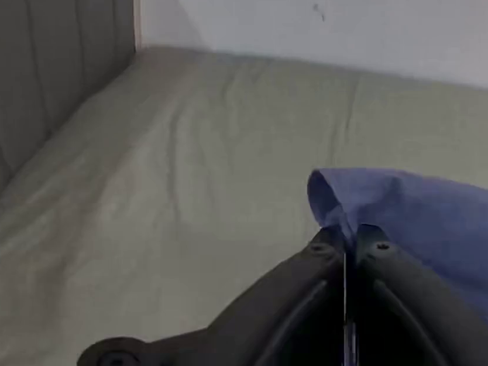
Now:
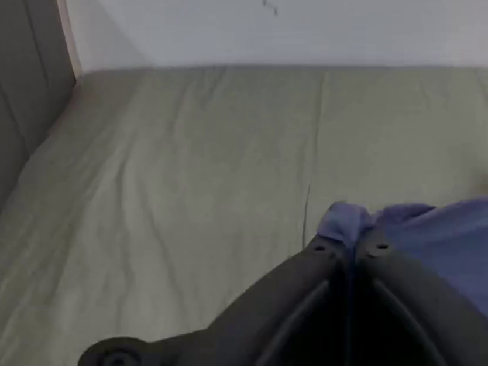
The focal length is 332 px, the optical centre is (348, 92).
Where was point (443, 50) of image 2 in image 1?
[465, 70]
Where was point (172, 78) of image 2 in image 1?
[225, 61]
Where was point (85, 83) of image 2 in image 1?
[142, 56]
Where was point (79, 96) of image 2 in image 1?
[133, 68]
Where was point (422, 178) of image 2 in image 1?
[438, 159]
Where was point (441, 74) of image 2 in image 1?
[461, 90]
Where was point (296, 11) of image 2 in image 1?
[341, 19]
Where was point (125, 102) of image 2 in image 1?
[182, 71]
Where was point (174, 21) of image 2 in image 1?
[234, 13]
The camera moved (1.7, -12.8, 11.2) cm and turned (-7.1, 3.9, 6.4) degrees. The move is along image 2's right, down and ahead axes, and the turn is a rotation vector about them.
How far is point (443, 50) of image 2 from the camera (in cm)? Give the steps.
Same point in image 1: (465, 70)
Lens distortion: small
Corrected for the turn = (465, 70) rotated by (7.1, -3.9, -6.4) degrees = (437, 17)
Disparity in y = 17 - 50 = -33 px
Pixels from centre = 17 - 92 = -75 px
Depth = (focal length * move down - pixels from centre * move ahead) / disparity = (332 * (-12.8) - (-75) * 11.2) / (-33) = (-4249.6 - (-840)) / (-33) = -3409.6 / (-33) = 103.3 cm
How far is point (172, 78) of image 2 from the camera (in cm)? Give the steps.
Same point in image 1: (225, 61)
Lens distortion: too large to triangulate
Depth ~ 79.9 cm
